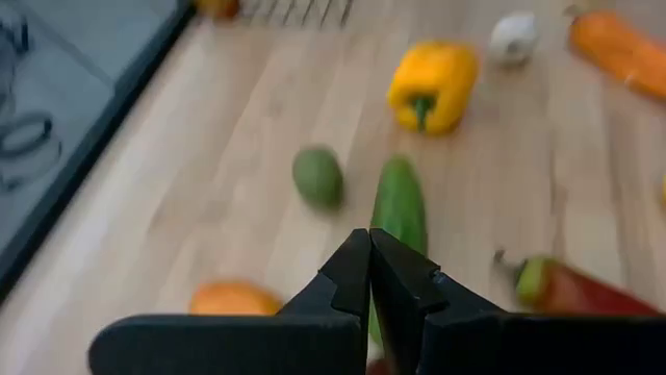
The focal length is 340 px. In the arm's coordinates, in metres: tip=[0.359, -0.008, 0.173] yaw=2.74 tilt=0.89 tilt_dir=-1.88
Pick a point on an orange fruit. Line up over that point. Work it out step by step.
Orange fruit: pixel (223, 297)
Going straight down, the gripper lands at: (376, 331)
Gap right in the picture ≈ -0.106 m
Gap up in the picture ≈ 0.017 m
Picture right, in the arm's axes = (cos(yaw), sin(yaw)) = (cos(2.74), sin(2.74)) = (-0.920, 0.391)
Picture up, in the arm's axes = (-sin(yaw), cos(yaw)) = (-0.391, -0.920)
Move = gap right · picture right + gap up · picture up = -0.106 · (-0.920, 0.391) + 0.017 · (-0.391, -0.920) = (0.091, -0.057) m
Target = tip + move = (0.359, -0.008) + (0.091, -0.057) = (0.450, -0.065) m
Length of the move = √(0.091² + (-0.057)²) = 0.107 m
Lined up before the move (within 0.02 m)? 0.107 ≥ 0.02, so no
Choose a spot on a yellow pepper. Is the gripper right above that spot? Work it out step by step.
Yellow pepper: pixel (435, 73)
Going straight down, the gripper lands at: (376, 331)
Gap right in the picture ≈ 0.064 m
Gap up in the picture ≈ 0.198 m
Picture right, in the arm's axes = (cos(yaw), sin(yaw)) = (cos(2.74), sin(2.74)) = (-0.920, 0.391)
Picture up, in the arm's axes = (-sin(yaw), cos(yaw)) = (-0.391, -0.920)
Move = gap right · picture right + gap up · picture up = 0.064 · (-0.920, 0.391) + 0.198 · (-0.391, -0.920) = (-0.136, -0.157) m
Target = tip + move = (0.359, -0.008) + (-0.136, -0.157) = (0.223, -0.165) m
Length of the move = √((-0.136)² + (-0.157)²) = 0.208 m
Lined up (within 0.02 m)? 0.208 ≥ 0.02, so no
